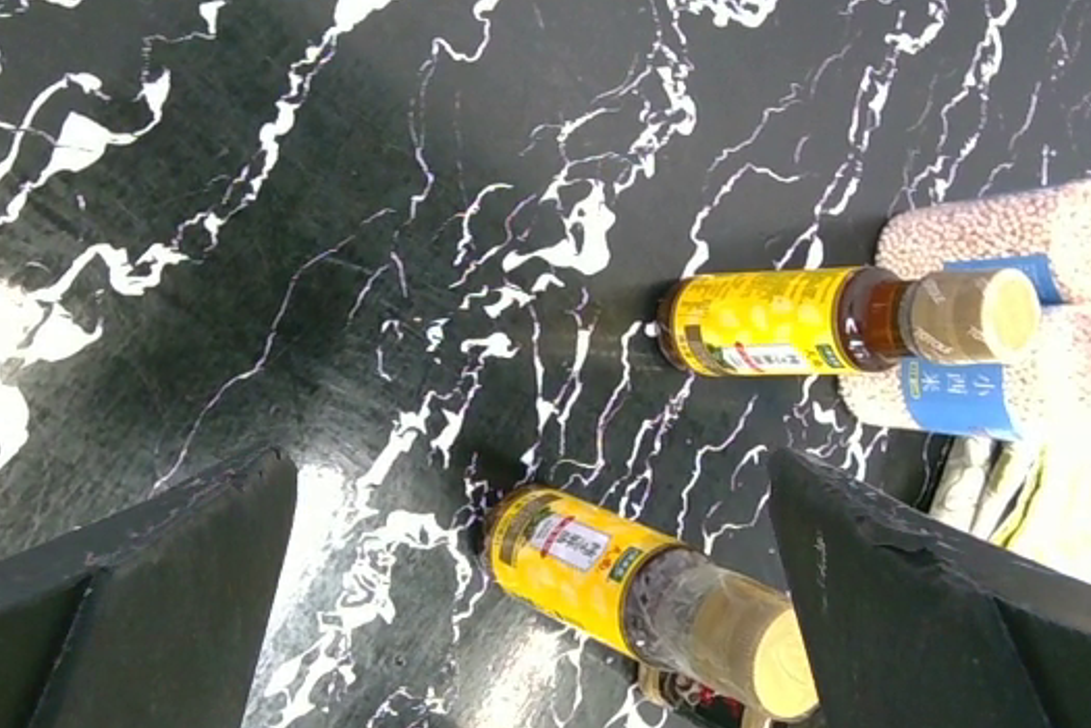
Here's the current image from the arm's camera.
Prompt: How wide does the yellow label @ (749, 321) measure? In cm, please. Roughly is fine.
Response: 4 cm.

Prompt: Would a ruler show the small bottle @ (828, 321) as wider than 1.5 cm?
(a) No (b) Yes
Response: b

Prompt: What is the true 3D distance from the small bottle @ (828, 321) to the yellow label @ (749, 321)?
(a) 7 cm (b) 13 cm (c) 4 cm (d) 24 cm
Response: c

